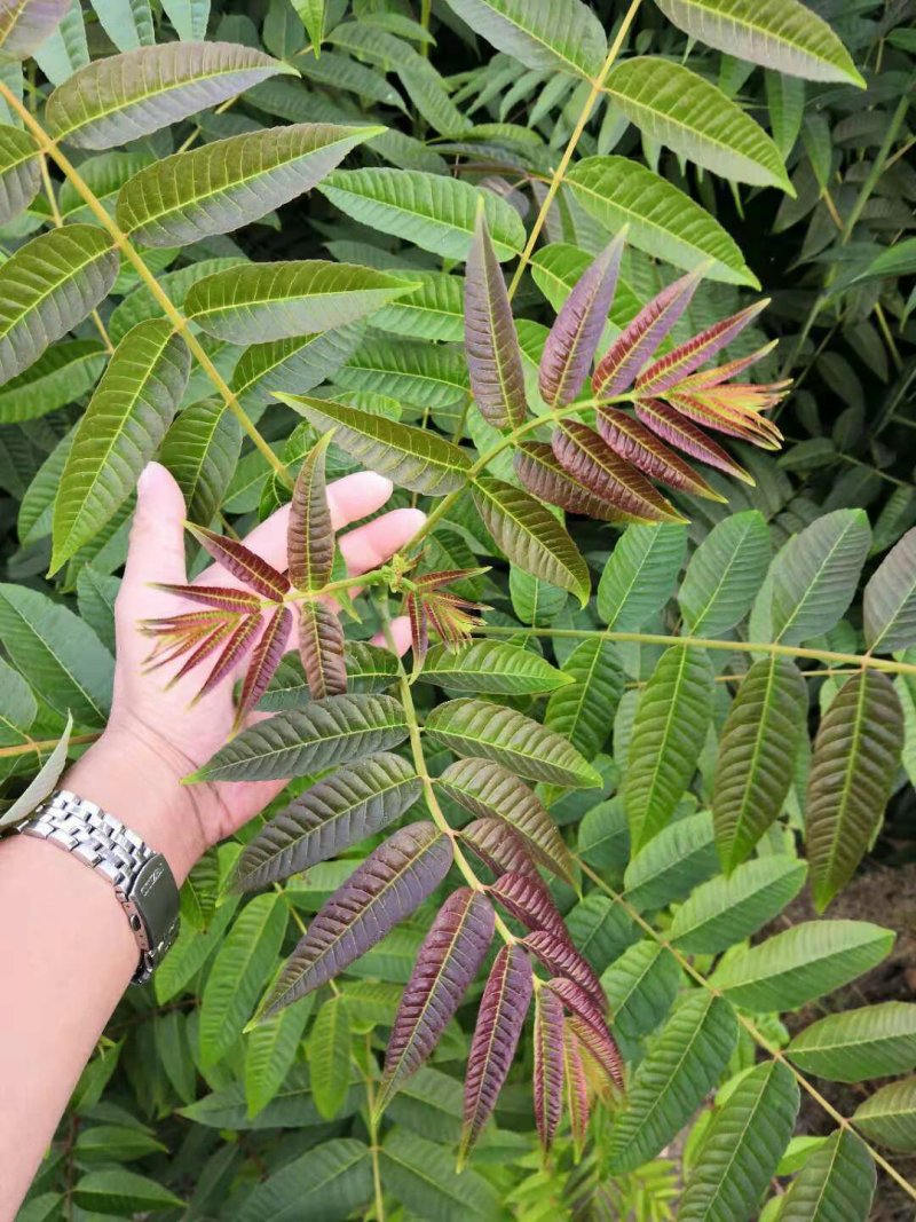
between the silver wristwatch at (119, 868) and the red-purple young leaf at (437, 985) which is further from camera The silver wristwatch.
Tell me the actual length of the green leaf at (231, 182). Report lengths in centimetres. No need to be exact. 9 centimetres.
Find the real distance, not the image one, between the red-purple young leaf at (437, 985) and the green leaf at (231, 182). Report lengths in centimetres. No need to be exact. 27 centimetres.
